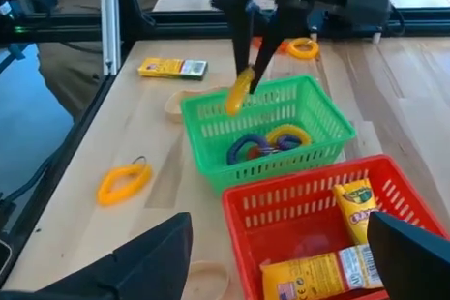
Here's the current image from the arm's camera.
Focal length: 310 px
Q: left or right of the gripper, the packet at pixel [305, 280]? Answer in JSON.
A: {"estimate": "right"}
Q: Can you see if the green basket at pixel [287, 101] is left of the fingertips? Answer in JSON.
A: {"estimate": false}
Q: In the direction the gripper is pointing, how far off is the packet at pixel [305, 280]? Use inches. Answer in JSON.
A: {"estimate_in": 3.7}
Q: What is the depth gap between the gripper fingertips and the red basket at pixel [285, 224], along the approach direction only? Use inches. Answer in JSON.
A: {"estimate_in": 6.4}
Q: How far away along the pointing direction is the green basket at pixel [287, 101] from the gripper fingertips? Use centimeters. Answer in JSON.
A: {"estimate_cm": 28.3}
